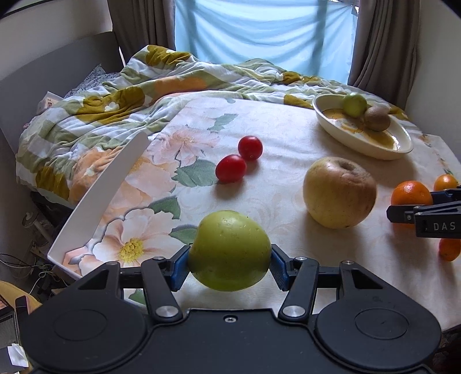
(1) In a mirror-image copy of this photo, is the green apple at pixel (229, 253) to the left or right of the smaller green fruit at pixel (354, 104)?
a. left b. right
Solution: b.
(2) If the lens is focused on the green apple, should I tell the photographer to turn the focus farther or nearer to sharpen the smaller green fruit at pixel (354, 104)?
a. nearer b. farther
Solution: b.
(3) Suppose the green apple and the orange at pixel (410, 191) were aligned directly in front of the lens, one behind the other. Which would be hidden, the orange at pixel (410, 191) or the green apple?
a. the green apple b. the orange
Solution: b.
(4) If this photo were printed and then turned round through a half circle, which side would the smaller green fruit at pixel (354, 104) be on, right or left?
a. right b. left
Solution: b.
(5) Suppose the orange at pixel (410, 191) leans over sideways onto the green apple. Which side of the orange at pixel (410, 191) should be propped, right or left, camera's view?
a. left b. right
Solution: a.
